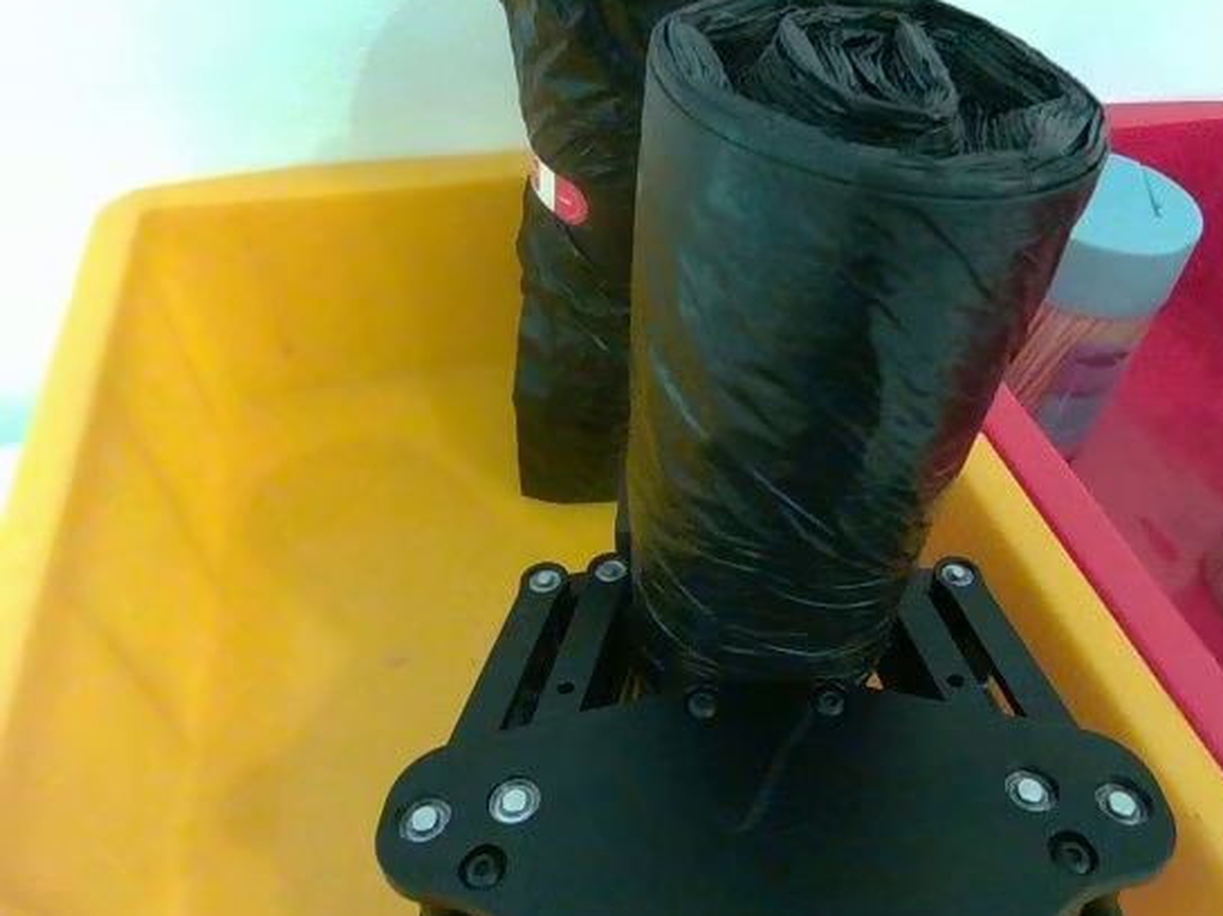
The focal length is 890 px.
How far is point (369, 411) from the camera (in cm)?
26.9
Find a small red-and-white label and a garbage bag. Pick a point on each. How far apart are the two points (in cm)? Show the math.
Small red-and-white label: at (555, 191), depth ≈ 19.4 cm
Garbage bag: at (869, 169), depth ≈ 7.1 cm
Offset across the image ≈ 5.5 cm
Depth offset = 19.4 - 7.1 = 12.3 cm
Distance = √(offset across the image² + depth offset²) = √(5.5² + 12.3²) = 13.5 cm
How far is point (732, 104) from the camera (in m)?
0.074
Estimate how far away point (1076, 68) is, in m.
0.287
